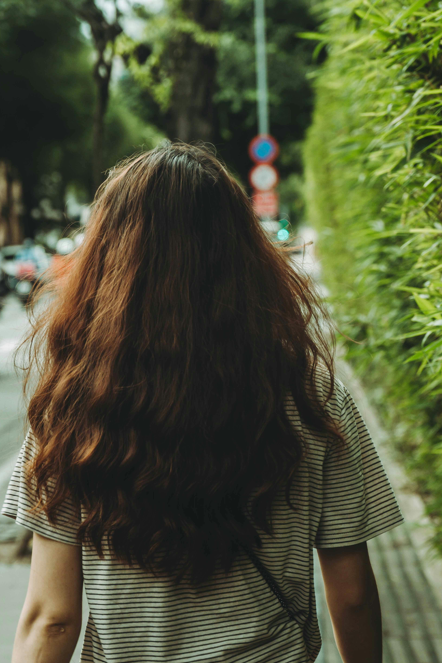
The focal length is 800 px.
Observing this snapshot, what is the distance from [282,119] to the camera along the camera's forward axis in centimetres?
2766

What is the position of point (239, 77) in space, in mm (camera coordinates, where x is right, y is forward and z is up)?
(583, 25898, 8203)

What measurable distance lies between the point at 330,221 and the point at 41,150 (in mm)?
22790

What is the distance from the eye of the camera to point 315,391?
1384mm

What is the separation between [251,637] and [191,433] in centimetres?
34

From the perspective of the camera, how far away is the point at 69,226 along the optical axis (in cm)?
194

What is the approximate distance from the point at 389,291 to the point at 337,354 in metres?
6.75

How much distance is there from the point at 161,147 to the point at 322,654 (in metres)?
2.68

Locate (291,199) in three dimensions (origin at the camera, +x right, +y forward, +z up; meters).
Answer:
(4.19, 47.63, 7.83)

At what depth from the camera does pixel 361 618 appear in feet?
4.75

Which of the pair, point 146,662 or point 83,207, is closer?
point 146,662

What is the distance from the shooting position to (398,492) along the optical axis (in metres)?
5.72

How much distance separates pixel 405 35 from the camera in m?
2.56

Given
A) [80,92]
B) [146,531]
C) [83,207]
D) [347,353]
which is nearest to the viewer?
[146,531]

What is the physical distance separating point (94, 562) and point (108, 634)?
0.12 metres

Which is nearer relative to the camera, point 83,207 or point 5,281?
point 83,207

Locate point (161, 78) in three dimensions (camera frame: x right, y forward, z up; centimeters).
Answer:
(-57, 772, 243)

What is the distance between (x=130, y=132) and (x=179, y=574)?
3830cm

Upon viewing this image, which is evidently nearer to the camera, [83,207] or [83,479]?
[83,479]

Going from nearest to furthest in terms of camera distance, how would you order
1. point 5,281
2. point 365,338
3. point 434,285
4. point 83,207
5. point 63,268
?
point 63,268 < point 434,285 < point 365,338 < point 83,207 < point 5,281

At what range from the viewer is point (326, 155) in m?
10.00

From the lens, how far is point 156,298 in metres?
1.29

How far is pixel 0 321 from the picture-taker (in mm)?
19591
